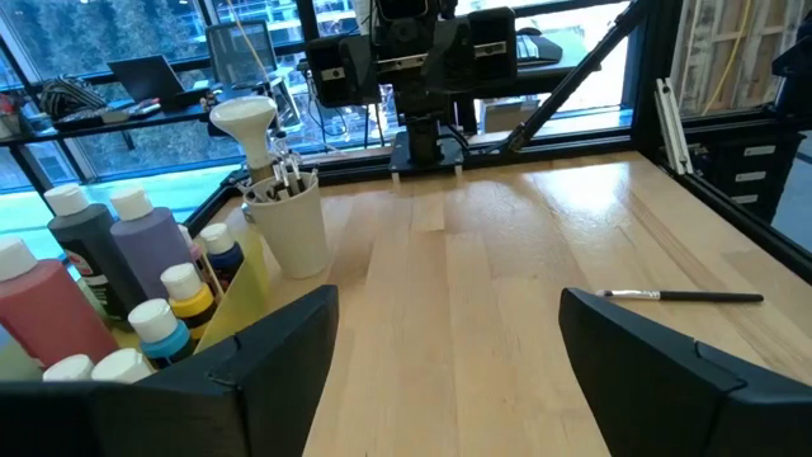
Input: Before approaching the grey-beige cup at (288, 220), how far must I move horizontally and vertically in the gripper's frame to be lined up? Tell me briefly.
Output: Go 14.2 cm left and 8.3 cm down.
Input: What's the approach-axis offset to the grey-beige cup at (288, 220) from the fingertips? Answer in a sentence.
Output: In the gripper's forward direction, the gap from the tips to the grey-beige cup at (288, 220) measures 32.4 cm.
